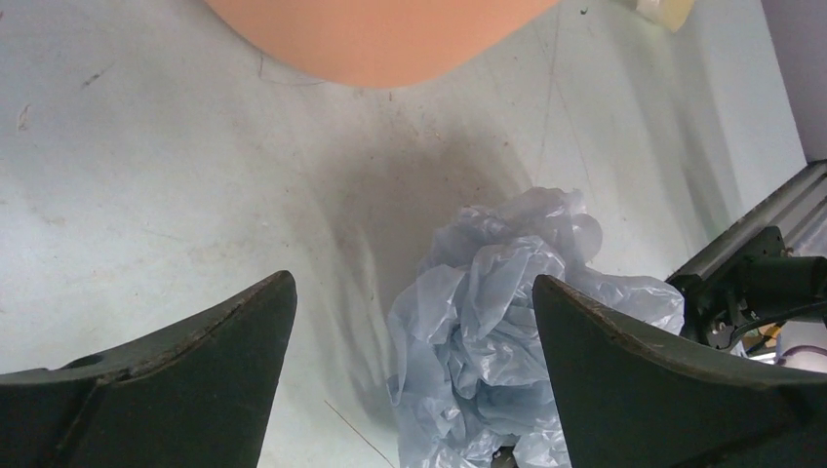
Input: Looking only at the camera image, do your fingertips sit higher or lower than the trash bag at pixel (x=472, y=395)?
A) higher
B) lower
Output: A
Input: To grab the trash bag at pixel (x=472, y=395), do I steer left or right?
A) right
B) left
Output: A
